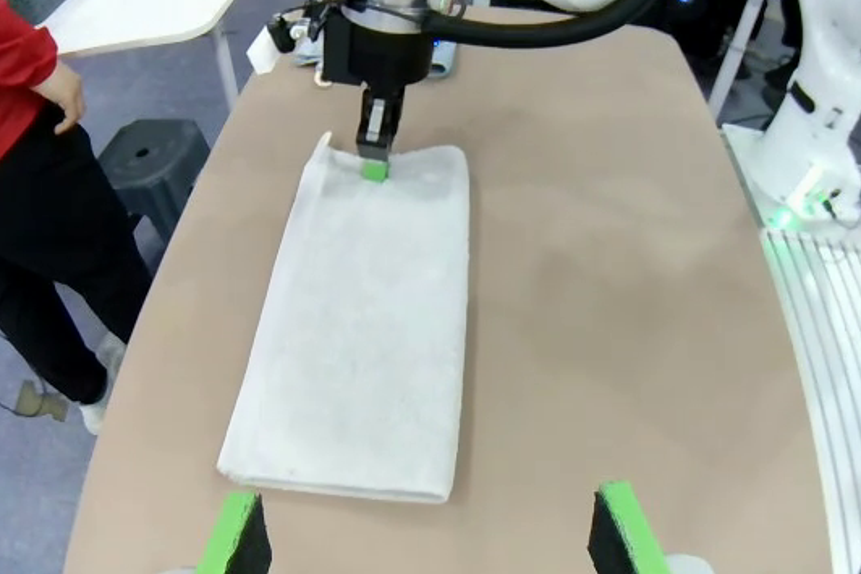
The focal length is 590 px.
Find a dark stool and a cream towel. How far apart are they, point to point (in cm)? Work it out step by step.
Dark stool: at (154, 152), depth: about 129.7 cm
Cream towel: at (358, 332), depth: about 47.6 cm
Offset across the image: about 77.5 cm
Depth offset = 129.7 - 47.6 = 82.1 cm
Straight-line distance = sqrt(offset across the image^2 + depth offset^2) = sqrt(77.5^2 + 82.1^2) = 112.9 cm
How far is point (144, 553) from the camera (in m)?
0.373
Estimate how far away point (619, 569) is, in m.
0.109
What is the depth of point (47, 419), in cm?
136.1
